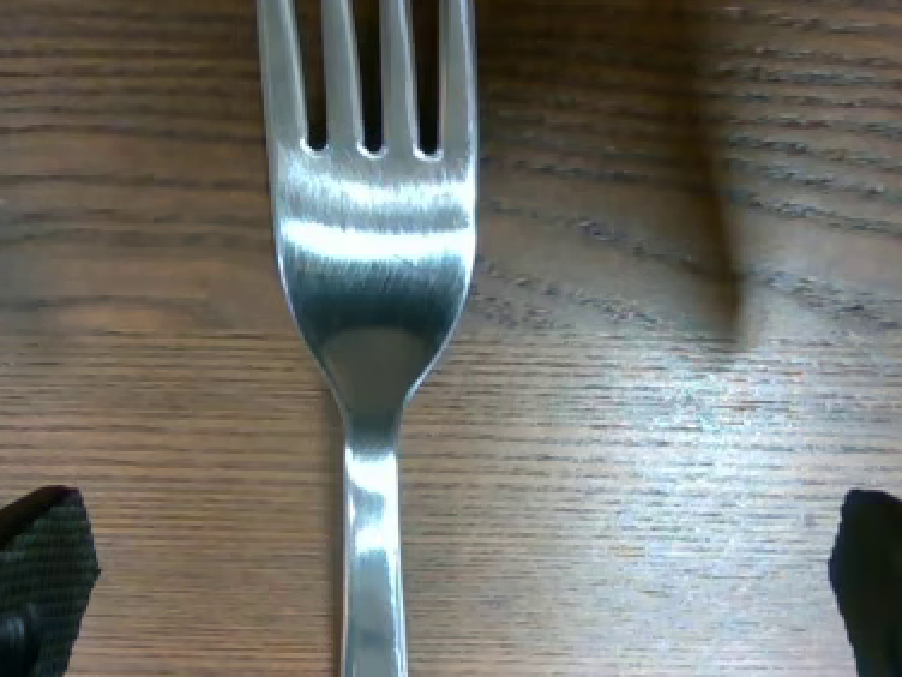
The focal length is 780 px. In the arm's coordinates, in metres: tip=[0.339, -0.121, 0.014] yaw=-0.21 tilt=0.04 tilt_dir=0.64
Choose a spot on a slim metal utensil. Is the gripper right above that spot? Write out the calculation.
Slim metal utensil: at (373, 205)
Where the gripper would land: (449, 410)
Offset right in the picture ≈ -0.010 m
Offset up in the picture ≈ 0.034 m
Picture right, in the arm's axes = (cos(yaw), sin(yaw)) = (cos(-0.21), sin(-0.21)) = (0.978, -0.208)
Picture up, in the arm's axes = (-sin(yaw), cos(yaw)) = (0.208, 0.978)
Move = offset right × picture right + offset up × picture up = -0.010 × (0.978, -0.208) + 0.034 × (0.208, 0.978) = (-0.003, 0.035) m
Target = tip + move = (0.339, -0.121) + (-0.003, 0.035) = (0.336, -0.086) m
Distance to move = √((-0.003)² + 0.035²) = 0.035 m
Lined up (within 0.02 m)? 0.035 ≥ 0.02, so no
